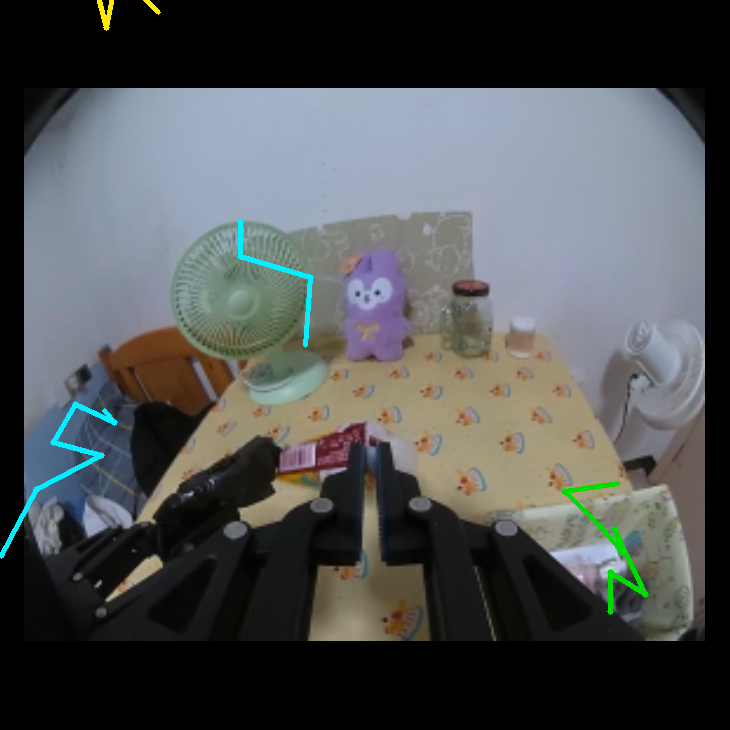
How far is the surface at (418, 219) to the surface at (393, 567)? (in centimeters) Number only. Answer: 58.2
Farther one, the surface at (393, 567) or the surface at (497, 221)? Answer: surface at (497, 221)
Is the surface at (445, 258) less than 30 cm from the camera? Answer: no
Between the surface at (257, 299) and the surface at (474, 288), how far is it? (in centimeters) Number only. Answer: 36.2
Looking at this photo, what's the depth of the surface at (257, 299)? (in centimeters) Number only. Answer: 35.6
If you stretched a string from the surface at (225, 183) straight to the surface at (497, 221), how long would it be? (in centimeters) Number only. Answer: 62.3
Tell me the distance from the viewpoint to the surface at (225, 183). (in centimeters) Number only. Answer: 49.5
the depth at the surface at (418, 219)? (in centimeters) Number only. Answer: 50.3
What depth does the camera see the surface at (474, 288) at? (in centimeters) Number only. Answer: 45.4
